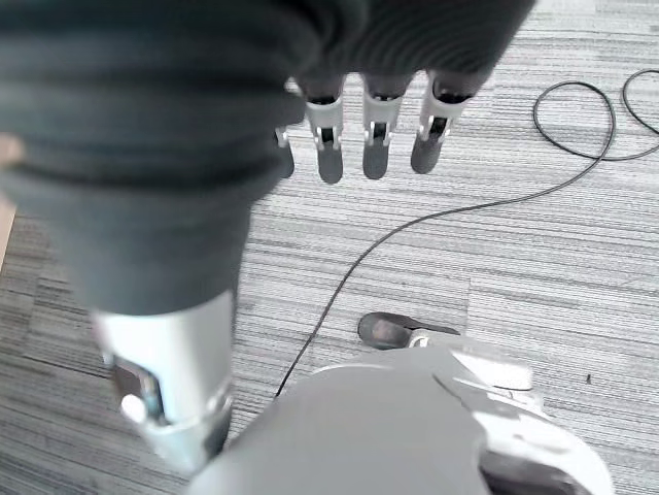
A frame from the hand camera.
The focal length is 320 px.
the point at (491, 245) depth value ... 58.8 centimeters
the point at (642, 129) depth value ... 58.1 centimeters
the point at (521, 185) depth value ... 60.0 centimeters
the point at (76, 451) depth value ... 66.4 centimeters
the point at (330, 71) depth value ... 6.9 centimeters
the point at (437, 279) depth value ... 59.3 centimeters
